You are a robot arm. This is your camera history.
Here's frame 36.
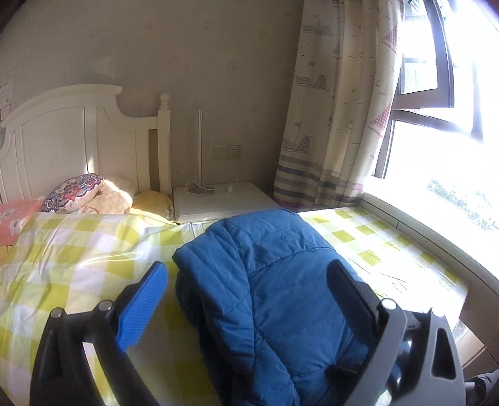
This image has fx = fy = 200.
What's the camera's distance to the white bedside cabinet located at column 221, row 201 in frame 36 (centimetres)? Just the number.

102.8

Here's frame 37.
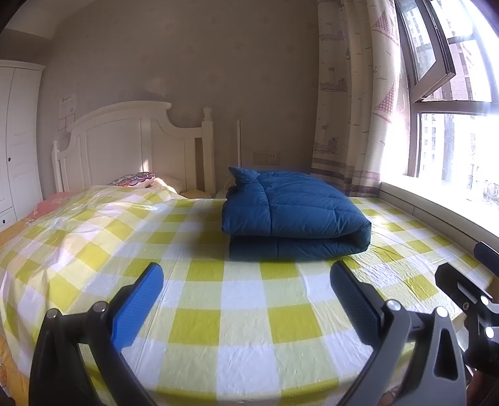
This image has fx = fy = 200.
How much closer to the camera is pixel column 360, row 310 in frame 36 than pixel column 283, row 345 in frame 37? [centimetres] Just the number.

10.4

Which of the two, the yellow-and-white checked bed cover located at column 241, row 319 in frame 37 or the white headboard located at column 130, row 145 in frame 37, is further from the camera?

white headboard

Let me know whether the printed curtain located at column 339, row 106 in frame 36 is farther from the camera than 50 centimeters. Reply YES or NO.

YES

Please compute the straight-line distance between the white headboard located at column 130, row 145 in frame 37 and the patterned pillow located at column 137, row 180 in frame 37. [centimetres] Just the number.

40.7

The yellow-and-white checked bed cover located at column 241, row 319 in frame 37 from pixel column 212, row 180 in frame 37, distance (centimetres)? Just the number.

116.7

